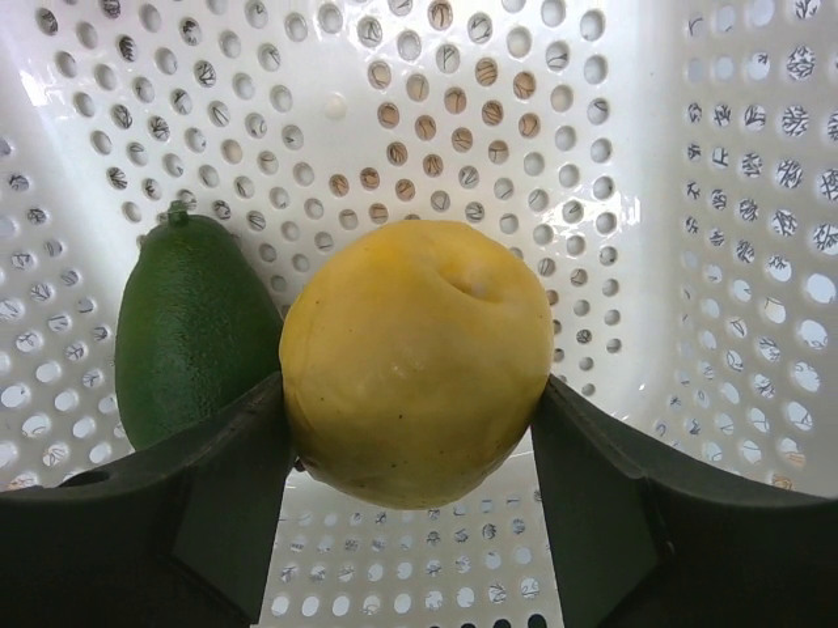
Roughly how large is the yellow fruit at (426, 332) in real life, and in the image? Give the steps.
Real span ≈ 7.2 cm
Endpoints: (346, 492), (477, 231)
Span in the image = √((477 − 346)² + (492 − 231)²) = 292 px
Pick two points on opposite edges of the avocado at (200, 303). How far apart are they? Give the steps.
Real span ≈ 4.8 cm
Endpoints: (114, 358), (253, 270)
Span in the image = √((253 − 114)² + (358 − 270)²) = 165 px
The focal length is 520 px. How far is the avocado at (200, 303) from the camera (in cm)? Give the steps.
Depth = focal length × real span / span in the image = 520 × 4.8 / 165 = 15.1 cm
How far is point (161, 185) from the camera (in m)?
0.174
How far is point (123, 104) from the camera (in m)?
0.164
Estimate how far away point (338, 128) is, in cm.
16.4
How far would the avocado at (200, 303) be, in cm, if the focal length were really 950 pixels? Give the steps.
Depth = focal length × real span / span in the image = 950 × 4.8 / 165 = 27.6 cm
